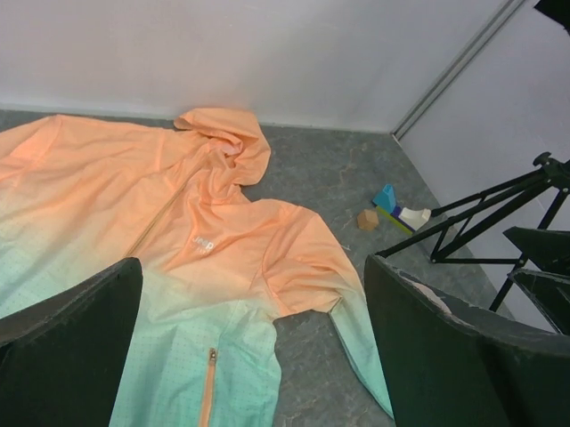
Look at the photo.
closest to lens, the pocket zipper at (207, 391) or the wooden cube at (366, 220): the pocket zipper
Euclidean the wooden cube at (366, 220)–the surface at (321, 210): 0.091m
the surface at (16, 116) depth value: 0.601m
